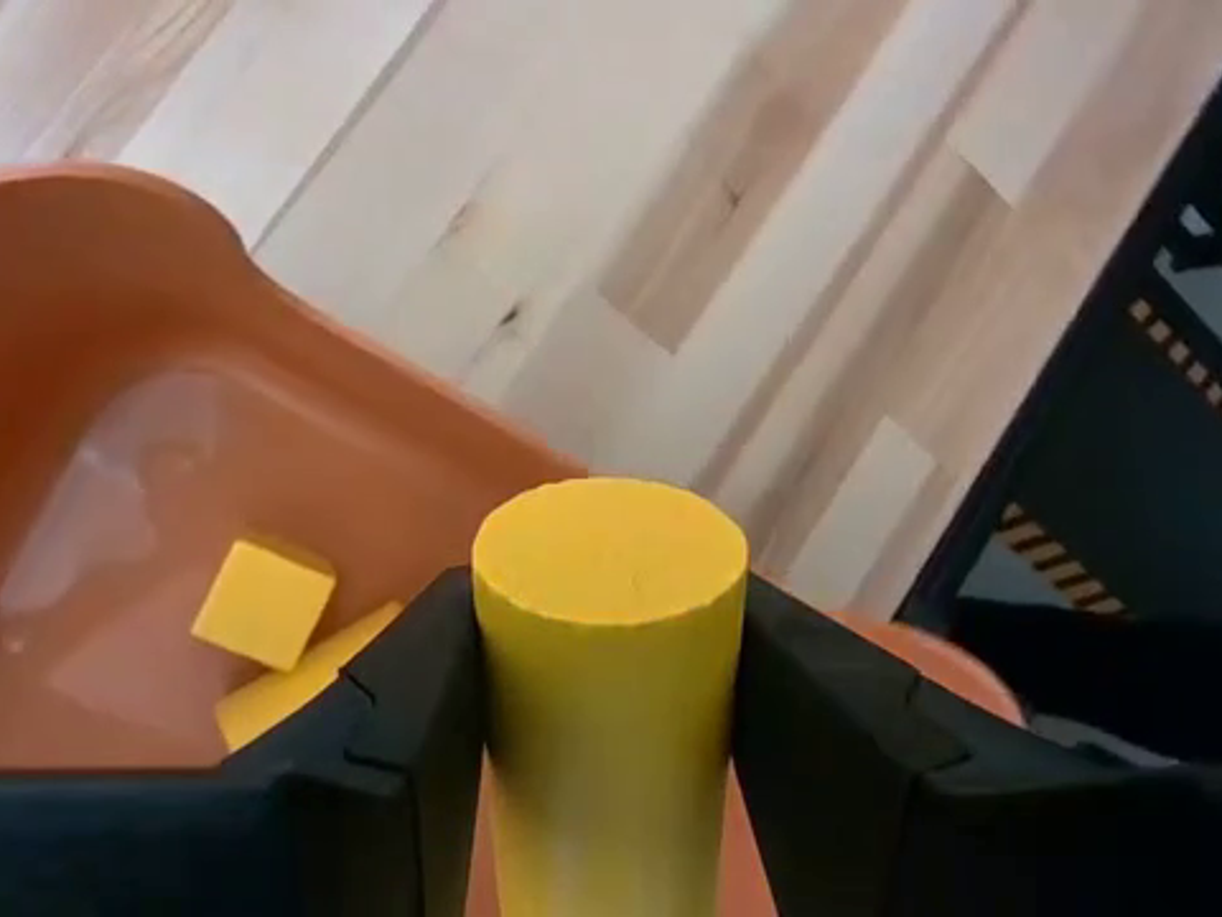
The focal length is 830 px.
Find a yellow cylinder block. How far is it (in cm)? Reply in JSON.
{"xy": [612, 574], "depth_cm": 8.3}
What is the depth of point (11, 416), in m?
0.213
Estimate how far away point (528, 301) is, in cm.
27.4
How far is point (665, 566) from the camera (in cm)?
8.4
